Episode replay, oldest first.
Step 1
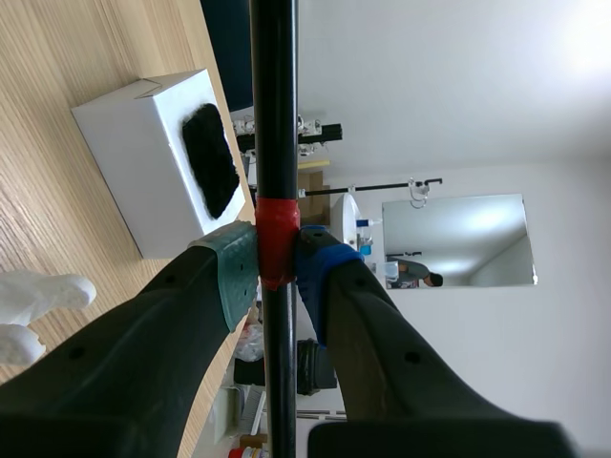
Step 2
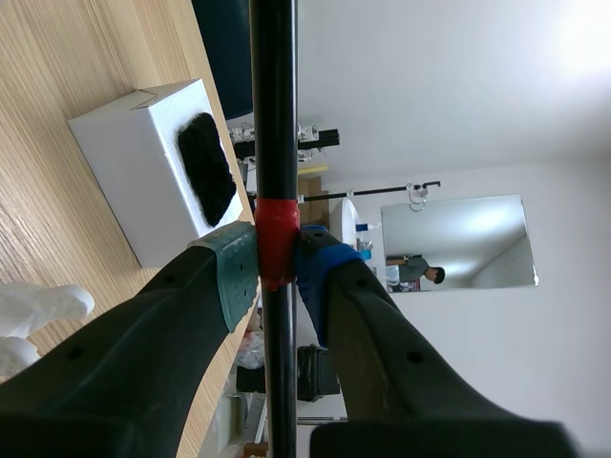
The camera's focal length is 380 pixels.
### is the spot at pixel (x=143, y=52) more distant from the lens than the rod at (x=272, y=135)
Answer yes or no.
yes

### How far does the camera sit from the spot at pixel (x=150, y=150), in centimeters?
about 30 cm

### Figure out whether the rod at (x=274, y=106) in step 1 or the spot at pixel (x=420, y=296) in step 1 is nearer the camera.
the rod at (x=274, y=106) in step 1

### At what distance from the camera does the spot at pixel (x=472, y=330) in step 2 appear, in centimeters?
about 242 cm

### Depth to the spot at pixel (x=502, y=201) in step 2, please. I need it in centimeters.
about 263 cm

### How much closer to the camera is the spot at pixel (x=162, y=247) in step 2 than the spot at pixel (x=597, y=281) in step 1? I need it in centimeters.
203 cm

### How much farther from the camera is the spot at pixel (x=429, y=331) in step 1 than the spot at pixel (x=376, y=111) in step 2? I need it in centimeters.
37 cm

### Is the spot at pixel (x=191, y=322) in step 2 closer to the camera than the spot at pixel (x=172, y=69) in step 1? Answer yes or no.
yes

